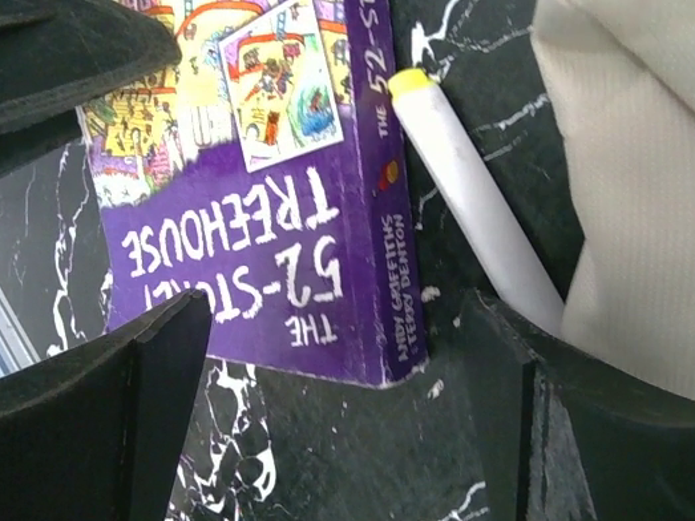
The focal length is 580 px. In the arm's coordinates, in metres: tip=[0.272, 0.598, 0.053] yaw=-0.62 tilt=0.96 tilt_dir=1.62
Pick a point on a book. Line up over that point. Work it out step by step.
Book: at (246, 145)
Spot straight below the gripper: (346, 298)
Gap right in the picture ~ -0.036 m
Gap up in the picture ~ 0.040 m
Picture right, in the arm's axes = (cos(yaw), sin(yaw)) = (cos(-0.62), sin(-0.62)) = (0.814, -0.581)
Picture up, in the arm's axes = (-sin(yaw), cos(yaw)) = (0.581, 0.814)
Move = gap right * picture right + gap up * picture up = -0.036 * (0.814, -0.581) + 0.040 * (0.581, 0.814) = (-0.006, 0.053) m
Goal = tip + move = (0.272, 0.598) + (-0.006, 0.053) = (0.266, 0.651) m
Distance to move = sqrt((-0.006)**2 + 0.053**2) = 0.053 m
Lined up to begin with (within 0.02 m)? 0.053 >= 0.02, so no
